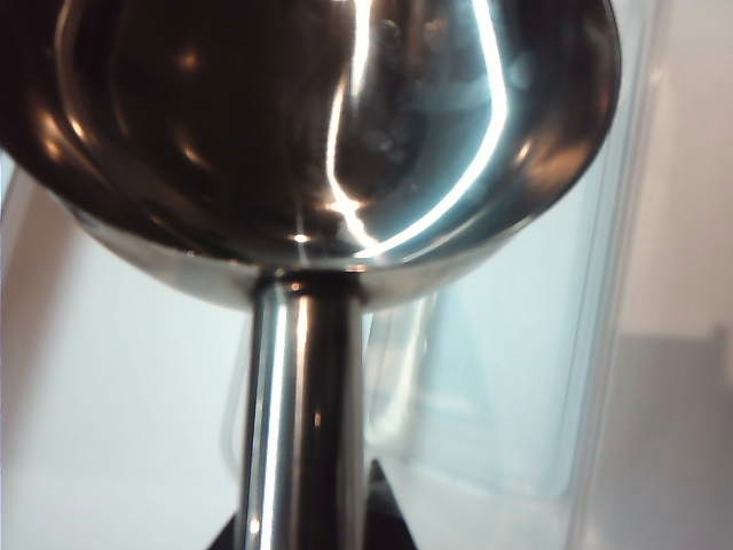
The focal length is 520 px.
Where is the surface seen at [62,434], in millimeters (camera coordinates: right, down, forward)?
(-221, 112, 368)

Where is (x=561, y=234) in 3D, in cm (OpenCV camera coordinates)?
(9.7, -2.2, 27.4)

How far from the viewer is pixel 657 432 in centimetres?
23.9

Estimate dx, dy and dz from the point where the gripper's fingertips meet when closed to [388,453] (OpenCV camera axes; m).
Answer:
(0.016, 0.057, 0.186)

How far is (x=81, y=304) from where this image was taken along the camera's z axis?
38.8 cm

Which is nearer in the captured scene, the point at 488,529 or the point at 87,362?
the point at 488,529

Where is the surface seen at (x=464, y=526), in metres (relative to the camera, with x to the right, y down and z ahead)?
(0.044, 0.124, 0.258)

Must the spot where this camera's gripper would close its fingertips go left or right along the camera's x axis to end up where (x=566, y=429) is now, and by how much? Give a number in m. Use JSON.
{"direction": "right", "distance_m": 0.101}

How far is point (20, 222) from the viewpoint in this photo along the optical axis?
434 mm

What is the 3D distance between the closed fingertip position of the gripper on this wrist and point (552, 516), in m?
0.193

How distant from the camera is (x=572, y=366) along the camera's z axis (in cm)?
25.8

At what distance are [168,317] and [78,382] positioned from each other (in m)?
0.088

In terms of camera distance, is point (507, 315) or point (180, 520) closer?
point (507, 315)

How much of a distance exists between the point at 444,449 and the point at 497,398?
0.038m

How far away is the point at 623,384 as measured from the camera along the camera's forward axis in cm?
24.8

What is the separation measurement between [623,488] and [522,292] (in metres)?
0.102

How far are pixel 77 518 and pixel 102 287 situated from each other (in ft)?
0.518

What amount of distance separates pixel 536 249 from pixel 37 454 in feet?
1.214

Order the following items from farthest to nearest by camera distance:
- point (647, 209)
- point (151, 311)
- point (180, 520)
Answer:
point (151, 311), point (180, 520), point (647, 209)

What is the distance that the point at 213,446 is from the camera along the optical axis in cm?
32.0

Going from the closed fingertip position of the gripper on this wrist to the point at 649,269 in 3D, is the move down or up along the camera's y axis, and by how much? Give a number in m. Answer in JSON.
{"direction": "up", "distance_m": 0.041}

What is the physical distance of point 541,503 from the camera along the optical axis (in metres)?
0.249

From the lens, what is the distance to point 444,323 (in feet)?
0.937

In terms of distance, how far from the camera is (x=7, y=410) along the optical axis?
1.292 ft

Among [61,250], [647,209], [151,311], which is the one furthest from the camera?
[61,250]

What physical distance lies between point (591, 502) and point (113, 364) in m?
0.311
